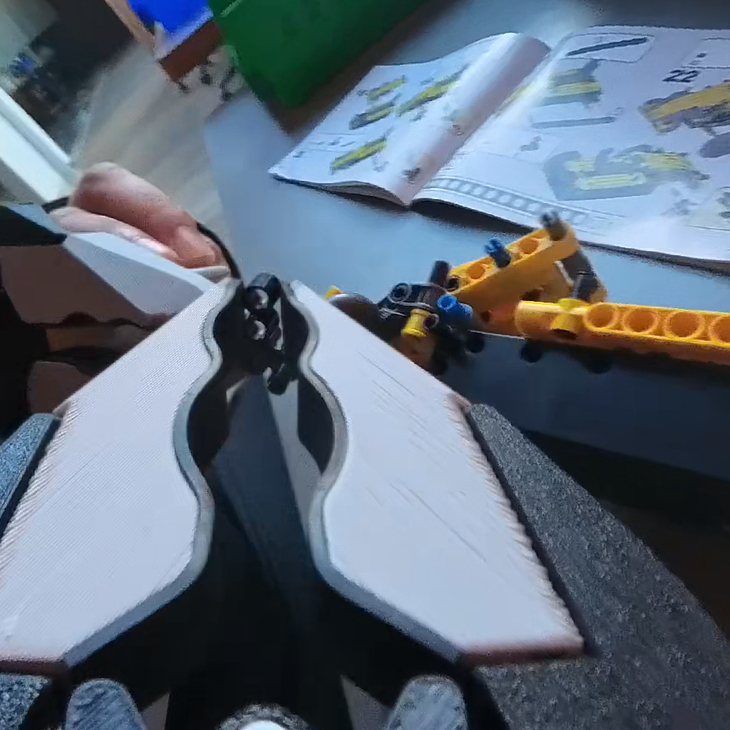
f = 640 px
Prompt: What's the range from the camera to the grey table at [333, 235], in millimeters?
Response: ~395 millimeters

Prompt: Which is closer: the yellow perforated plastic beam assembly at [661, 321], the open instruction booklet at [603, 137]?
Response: The yellow perforated plastic beam assembly

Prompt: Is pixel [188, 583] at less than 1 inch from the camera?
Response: No

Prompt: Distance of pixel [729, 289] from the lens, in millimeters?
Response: ~230 millimeters

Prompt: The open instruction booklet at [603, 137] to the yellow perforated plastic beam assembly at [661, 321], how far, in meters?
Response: ~0.191 meters

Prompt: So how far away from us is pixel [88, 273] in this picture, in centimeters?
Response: ~16.6 centimeters

